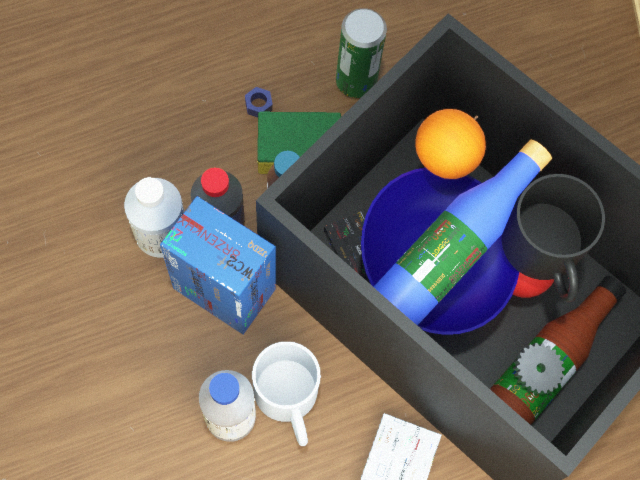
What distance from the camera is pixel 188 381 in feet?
3.975

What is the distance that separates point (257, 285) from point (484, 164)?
0.349 metres

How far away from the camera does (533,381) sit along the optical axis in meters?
1.147

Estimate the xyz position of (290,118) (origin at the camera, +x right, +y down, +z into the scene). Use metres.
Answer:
(-0.036, -0.148, 1.284)

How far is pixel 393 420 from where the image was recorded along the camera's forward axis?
118.1 centimetres

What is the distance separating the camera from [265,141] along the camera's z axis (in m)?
1.273

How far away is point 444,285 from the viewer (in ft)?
3.497

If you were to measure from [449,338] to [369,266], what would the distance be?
0.535ft

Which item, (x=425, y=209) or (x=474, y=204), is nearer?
(x=474, y=204)

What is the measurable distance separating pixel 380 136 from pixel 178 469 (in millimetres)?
443

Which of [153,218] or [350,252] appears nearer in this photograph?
[153,218]

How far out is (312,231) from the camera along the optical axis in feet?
4.188

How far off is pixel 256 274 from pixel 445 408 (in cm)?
24.5

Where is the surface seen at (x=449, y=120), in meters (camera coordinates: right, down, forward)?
(0.136, -0.126, 1.108)

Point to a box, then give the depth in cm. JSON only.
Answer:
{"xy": [220, 264], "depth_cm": 109.4}

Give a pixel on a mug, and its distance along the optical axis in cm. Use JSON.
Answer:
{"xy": [286, 384], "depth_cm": 121.1}

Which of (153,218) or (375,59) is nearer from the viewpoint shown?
(153,218)

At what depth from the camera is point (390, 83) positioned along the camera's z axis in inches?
43.48

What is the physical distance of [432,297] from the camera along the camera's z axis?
1.064 metres
